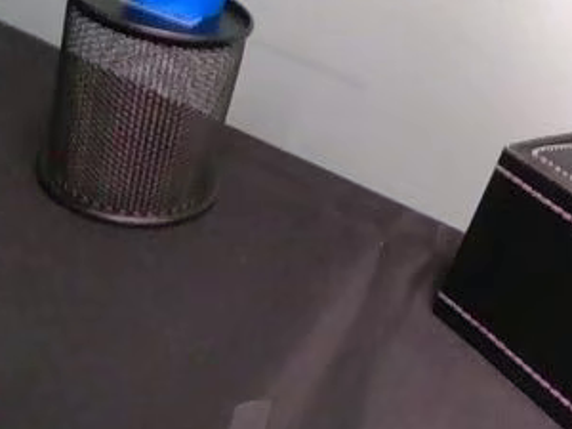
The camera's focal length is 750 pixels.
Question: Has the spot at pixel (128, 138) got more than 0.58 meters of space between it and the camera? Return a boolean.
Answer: False

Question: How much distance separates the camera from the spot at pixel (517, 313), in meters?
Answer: 0.324 meters from the camera.

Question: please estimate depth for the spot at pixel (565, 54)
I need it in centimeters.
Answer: Looks like 60.9 centimeters.

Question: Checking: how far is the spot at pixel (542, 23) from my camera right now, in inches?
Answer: Estimated at 23.9 inches.

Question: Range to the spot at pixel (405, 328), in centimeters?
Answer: Looks like 34.8 centimeters.

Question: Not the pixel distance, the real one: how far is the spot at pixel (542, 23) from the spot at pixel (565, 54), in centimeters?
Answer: They're about 3.2 centimeters apart.

